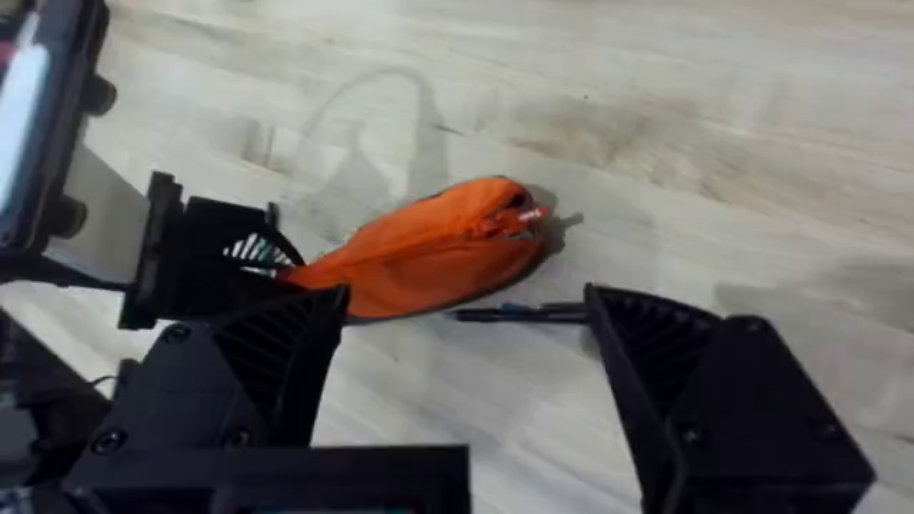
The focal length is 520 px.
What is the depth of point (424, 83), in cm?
48.3
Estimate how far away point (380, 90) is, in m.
0.506
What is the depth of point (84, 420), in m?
0.516
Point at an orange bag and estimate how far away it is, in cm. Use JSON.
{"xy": [443, 250], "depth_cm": 36.7}
